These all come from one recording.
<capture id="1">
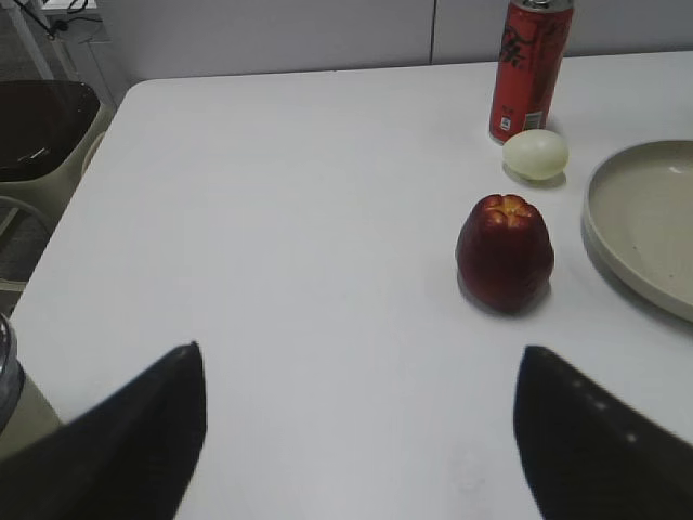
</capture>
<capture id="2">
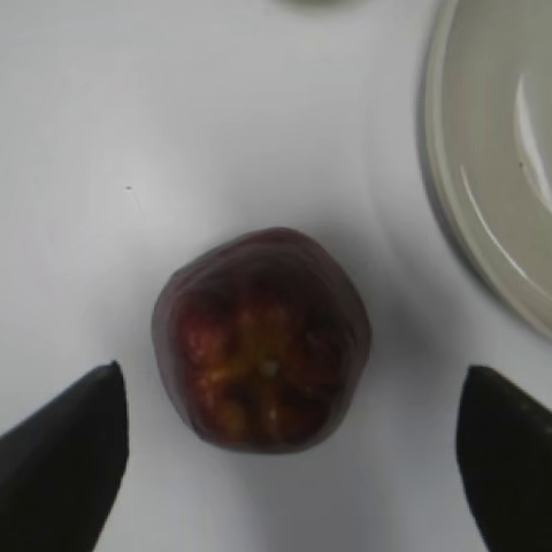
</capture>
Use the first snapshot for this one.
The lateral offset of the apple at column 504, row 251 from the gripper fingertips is 10.8 cm right.
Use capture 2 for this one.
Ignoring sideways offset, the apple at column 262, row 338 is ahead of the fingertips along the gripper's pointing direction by 3.1 cm.
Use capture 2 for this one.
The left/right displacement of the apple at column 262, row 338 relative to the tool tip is 0.7 cm left.
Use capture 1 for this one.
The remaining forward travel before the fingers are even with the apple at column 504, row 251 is 25.0 cm.
